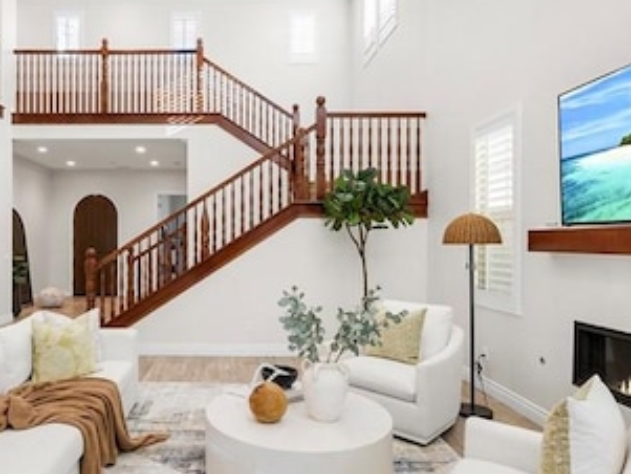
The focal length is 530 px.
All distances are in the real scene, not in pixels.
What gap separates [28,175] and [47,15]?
2.97 m

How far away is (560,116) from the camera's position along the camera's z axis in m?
3.64

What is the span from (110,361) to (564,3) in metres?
3.96

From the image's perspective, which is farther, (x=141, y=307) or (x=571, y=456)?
(x=141, y=307)

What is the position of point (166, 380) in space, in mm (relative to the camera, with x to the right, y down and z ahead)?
(-1426, 1343, 4785)

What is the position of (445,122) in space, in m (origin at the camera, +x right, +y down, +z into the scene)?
(1.24, -1.16, 5.72)

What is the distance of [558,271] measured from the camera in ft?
12.8

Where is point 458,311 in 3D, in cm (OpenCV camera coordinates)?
(129, 72, 543)

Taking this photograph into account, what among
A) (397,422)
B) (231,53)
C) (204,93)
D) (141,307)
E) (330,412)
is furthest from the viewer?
(231,53)

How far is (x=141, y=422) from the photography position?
11.9 ft

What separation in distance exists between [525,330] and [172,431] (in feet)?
8.82

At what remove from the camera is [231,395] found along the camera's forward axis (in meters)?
3.19

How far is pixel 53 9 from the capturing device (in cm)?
903

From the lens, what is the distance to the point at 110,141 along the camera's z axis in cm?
778

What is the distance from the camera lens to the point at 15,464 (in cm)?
196

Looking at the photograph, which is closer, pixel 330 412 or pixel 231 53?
pixel 330 412

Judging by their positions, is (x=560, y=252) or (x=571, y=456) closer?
(x=571, y=456)

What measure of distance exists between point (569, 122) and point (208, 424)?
278cm

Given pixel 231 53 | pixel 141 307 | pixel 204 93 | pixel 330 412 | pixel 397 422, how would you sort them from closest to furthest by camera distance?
pixel 330 412, pixel 397 422, pixel 141 307, pixel 204 93, pixel 231 53

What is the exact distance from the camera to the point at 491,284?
4808 millimetres

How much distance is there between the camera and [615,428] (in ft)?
5.86

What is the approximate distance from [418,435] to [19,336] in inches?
105

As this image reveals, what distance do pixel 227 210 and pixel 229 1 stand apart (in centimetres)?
496
